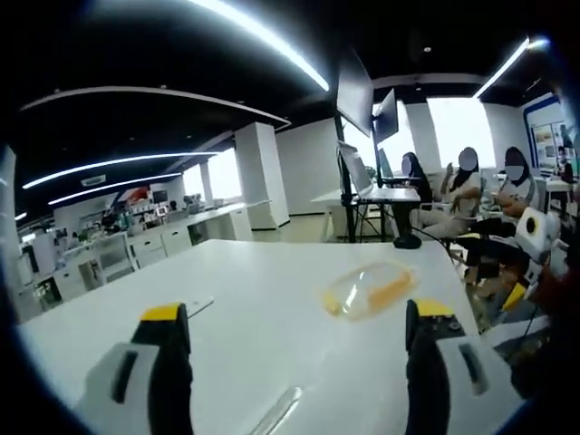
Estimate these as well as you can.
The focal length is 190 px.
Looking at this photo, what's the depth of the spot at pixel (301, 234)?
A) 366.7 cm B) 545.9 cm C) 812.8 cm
A)
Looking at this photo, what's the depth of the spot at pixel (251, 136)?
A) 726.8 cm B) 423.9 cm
B)
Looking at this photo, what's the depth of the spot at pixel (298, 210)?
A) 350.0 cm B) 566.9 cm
B)
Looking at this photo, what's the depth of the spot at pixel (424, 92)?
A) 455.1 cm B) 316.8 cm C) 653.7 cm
B)
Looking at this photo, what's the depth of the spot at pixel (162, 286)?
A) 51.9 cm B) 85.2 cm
A)
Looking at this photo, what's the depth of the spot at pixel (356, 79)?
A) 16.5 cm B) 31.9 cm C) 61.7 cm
C)
